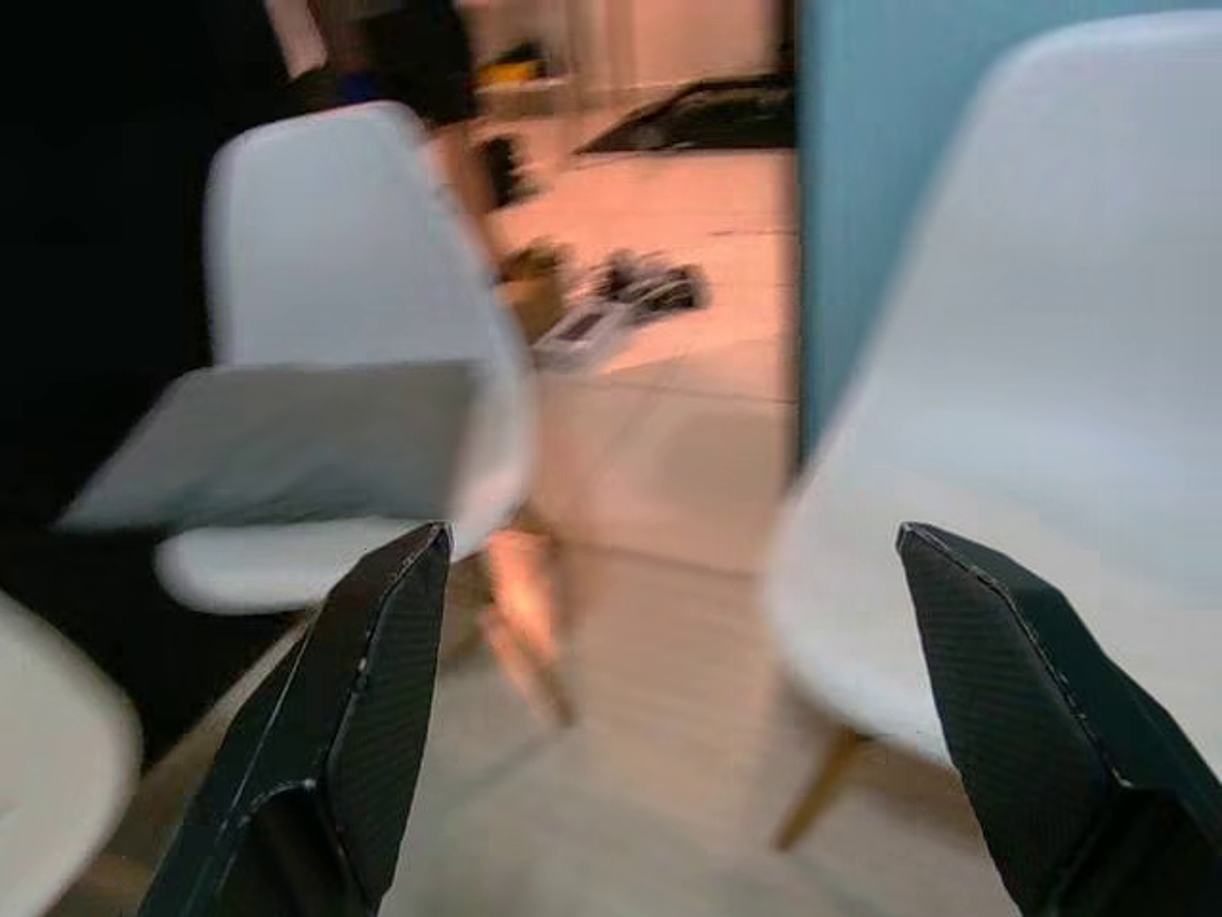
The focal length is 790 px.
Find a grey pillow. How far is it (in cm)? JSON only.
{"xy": [239, 447], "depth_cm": 85.9}
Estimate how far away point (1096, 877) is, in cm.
7.2
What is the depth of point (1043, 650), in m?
0.078
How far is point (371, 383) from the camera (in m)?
0.906
